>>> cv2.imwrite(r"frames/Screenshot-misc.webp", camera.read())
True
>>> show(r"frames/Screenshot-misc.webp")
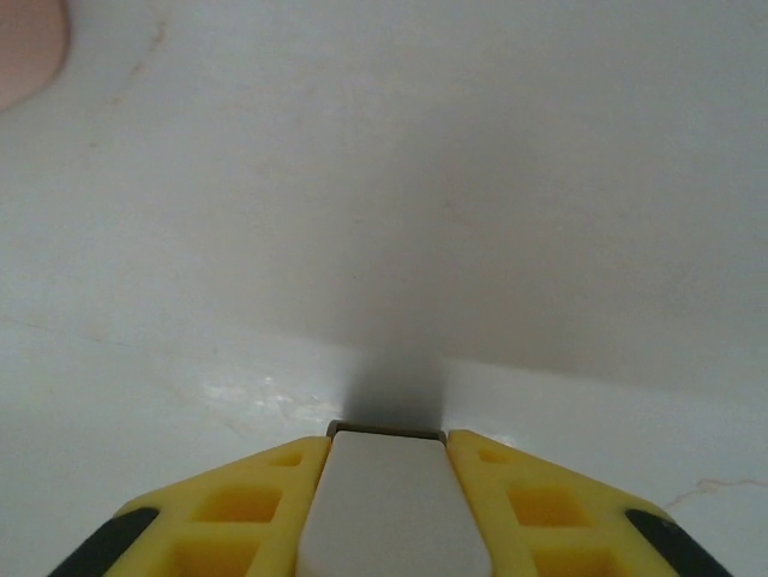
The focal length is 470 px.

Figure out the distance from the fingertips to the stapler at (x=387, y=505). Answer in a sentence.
The gap from the gripper tips to the stapler at (x=387, y=505) is around 3.1 centimetres.
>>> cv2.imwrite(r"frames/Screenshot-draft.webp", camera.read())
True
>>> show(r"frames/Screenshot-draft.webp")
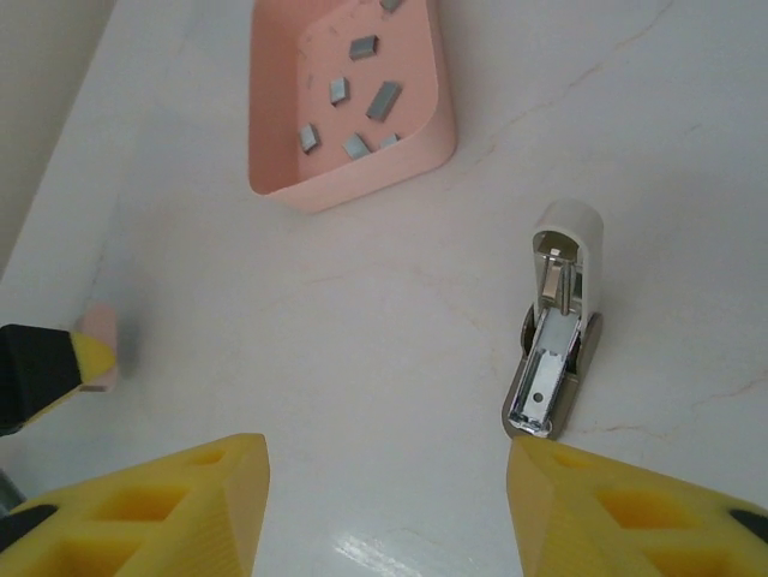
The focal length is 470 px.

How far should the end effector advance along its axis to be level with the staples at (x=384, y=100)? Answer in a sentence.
In the gripper's forward direction, the gap from the tips to the staples at (x=384, y=100) measures 25.6 centimetres.
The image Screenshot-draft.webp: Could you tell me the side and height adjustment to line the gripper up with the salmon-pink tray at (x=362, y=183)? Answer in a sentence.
Lining the jaws up with the salmon-pink tray at (x=362, y=183) requires a translation of 1.5 centimetres to the left and 0.3 centimetres up.
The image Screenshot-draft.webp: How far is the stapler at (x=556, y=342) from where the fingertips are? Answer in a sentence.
Distance from the claw tips to the stapler at (x=556, y=342) is estimated at 12.9 centimetres.
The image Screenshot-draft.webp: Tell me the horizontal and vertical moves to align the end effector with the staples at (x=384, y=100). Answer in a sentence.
Centering the claw on the staples at (x=384, y=100) means moving it 0.2 centimetres to the left and 4.4 centimetres up.
